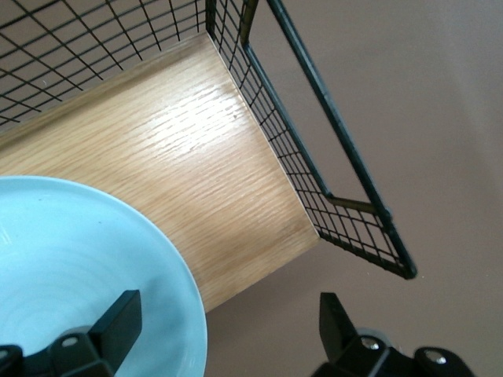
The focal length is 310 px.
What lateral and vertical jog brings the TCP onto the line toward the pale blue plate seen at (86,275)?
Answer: left 86mm / up 8mm
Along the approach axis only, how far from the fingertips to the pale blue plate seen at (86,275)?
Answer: roughly 14mm
